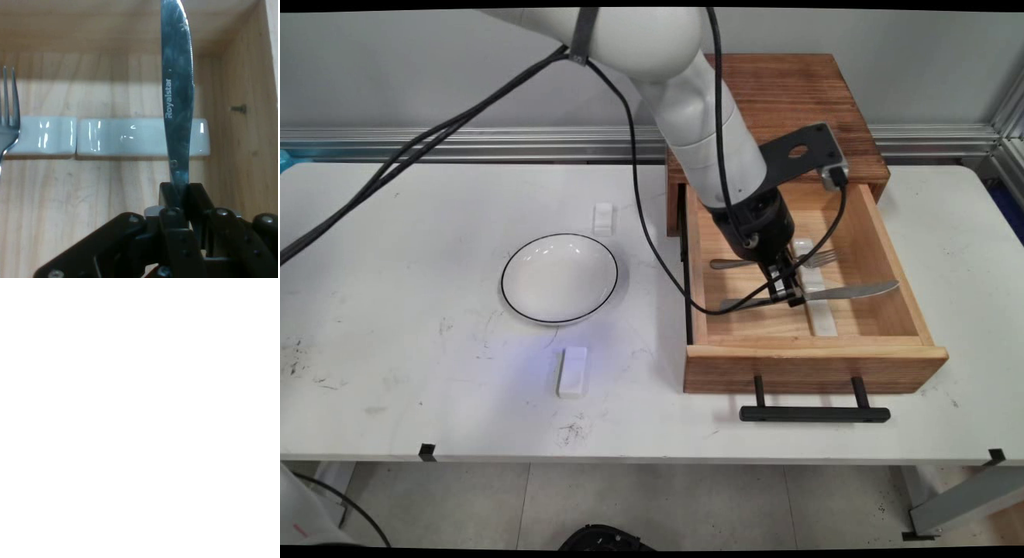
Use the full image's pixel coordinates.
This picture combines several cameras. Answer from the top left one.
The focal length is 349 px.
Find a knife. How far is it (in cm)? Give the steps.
Pixel: (177, 98)
Opposite edges: (163, 103), (193, 102)
Size in pixels = √((193 − 163)² + (103 − 102)²) = 30 px
Physical size ≈ 1.5 cm
Depth = focal length × physical size / size in pixels = 349 × 1.5 / 30 = 17.4 cm
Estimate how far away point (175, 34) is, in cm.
17.5
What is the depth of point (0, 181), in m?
0.292
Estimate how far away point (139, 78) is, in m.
0.323
